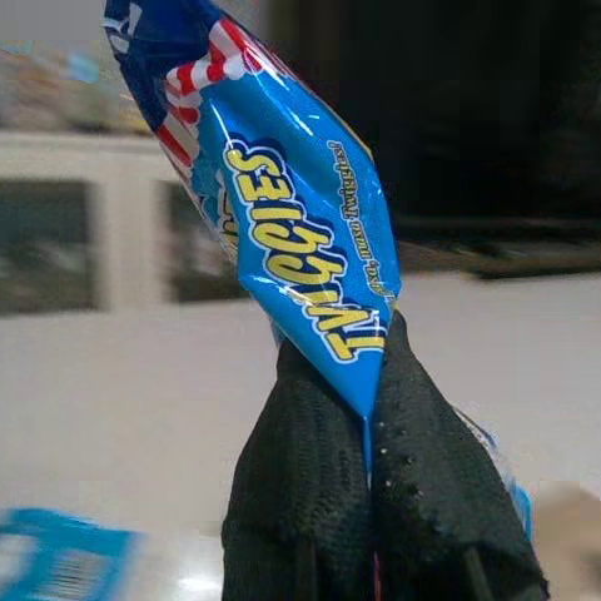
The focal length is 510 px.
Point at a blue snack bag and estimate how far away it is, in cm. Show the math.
Location: (278, 175)
Edges: (211, 228), (360, 142)
Size in the image = √((360 − 211)² + (228 − 142)²) = 172 px
True size ≈ 3.3 cm
Distance = focal length × true size / size in the image = 510 × 3.3 / 172 = 9.8 cm
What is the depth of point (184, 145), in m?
0.099
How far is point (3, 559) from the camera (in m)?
0.248
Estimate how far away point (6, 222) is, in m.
0.937
